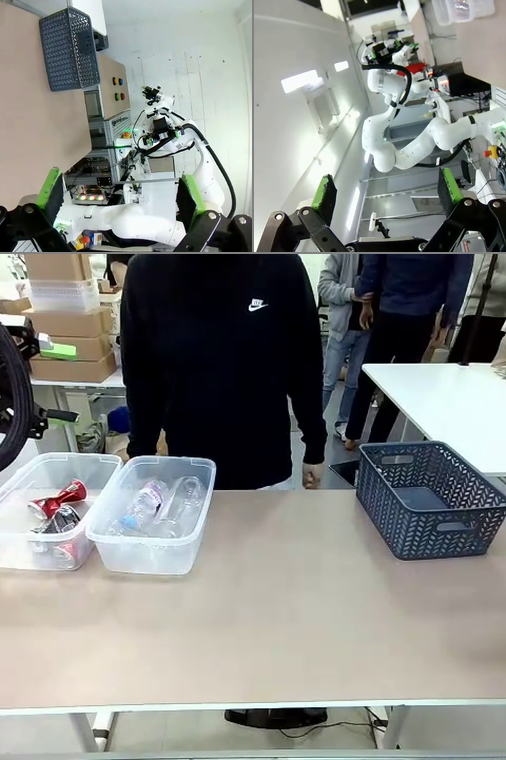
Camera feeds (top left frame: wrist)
**Question:** What is the distance between the camera and the lattice basket @ [68, 49]?
**Answer:** approximately 0.69 meters

**Question:** What is the distance between the camera and point [195, 94]?
**Answer:** approximately 3.64 meters

**Question:** What is the distance between the camera and point [59, 146]?
**Answer:** approximately 0.77 meters

**Question:** What is the distance between the camera and point [195, 26]?
**Answer:** approximately 3.41 meters

**Question:** What is the distance between the camera and point [180, 32]?
**Answer:** approximately 3.48 meters

